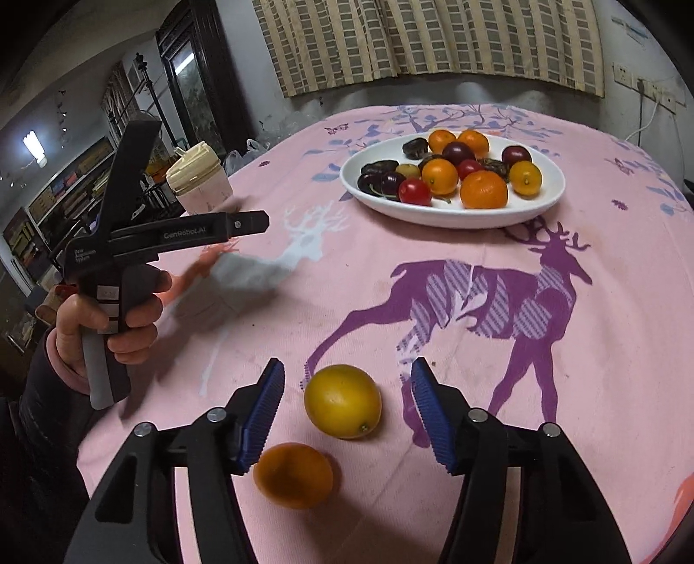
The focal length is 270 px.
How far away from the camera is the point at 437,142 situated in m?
0.308

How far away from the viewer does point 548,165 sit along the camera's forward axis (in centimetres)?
21.7

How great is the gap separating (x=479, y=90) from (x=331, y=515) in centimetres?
120.7

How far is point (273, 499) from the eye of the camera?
9.3 centimetres

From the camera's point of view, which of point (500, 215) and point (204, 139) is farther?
point (204, 139)

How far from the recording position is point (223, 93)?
3.556 ft

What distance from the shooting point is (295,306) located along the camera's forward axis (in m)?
0.207

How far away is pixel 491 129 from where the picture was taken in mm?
365

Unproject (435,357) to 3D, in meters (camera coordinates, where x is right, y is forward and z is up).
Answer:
(0.052, 0.151, -0.037)

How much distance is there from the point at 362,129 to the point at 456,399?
56.1cm

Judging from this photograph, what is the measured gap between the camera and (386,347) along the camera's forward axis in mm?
164

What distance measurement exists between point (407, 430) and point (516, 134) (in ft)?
1.637

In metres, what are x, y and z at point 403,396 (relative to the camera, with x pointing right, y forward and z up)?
(0.030, 0.140, -0.056)

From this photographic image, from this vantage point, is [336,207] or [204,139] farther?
[204,139]

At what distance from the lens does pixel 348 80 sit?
31.80 inches

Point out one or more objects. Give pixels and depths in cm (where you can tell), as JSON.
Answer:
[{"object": "cream lid", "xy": [198, 180], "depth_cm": 28.9}, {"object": "white plate", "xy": [551, 195]}, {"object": "yellow-orange fruit", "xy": [343, 401], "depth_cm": 11.3}, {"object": "smaller orange", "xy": [294, 475], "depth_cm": 9.4}]

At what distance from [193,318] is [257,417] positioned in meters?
0.195

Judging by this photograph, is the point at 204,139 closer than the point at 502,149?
No
